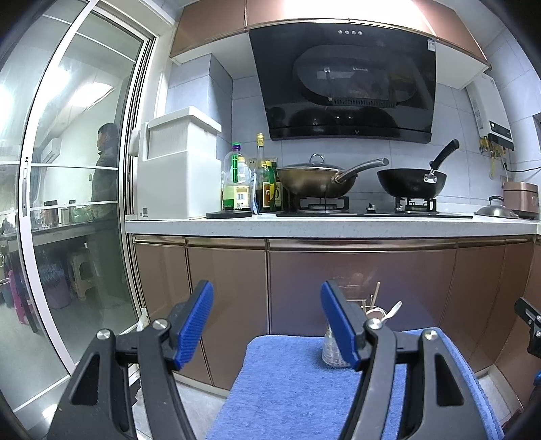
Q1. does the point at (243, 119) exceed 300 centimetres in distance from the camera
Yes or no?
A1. No.

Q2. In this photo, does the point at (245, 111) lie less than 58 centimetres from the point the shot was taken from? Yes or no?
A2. No.

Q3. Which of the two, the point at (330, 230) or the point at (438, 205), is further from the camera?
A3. The point at (438, 205).

